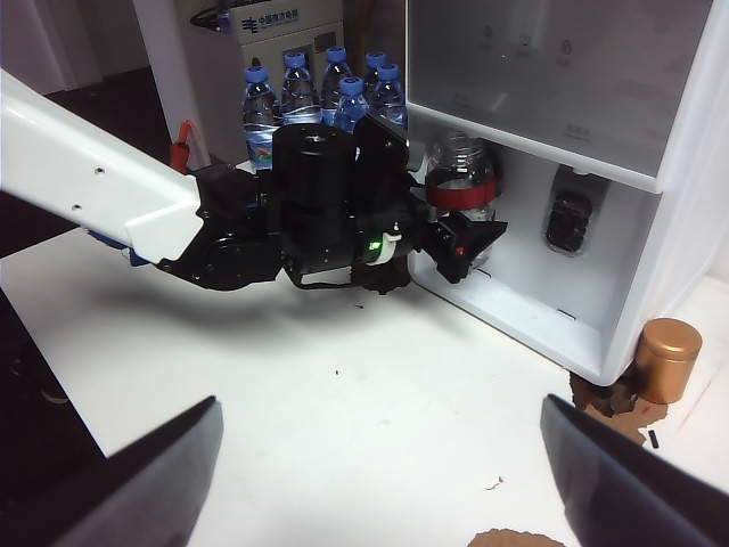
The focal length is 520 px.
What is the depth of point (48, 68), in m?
3.398
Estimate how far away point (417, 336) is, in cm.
56.3
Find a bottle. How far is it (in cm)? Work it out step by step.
Position in the image: (300, 101)
Endpoints: (283, 88), (314, 88)
Apparent size = 314 - 283 = 31 px
True size ≈ 5.2 cm
Depth = focal length * true size / apparent size = 520 * 5.2 / 31 = 87.2 cm
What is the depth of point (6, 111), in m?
0.298
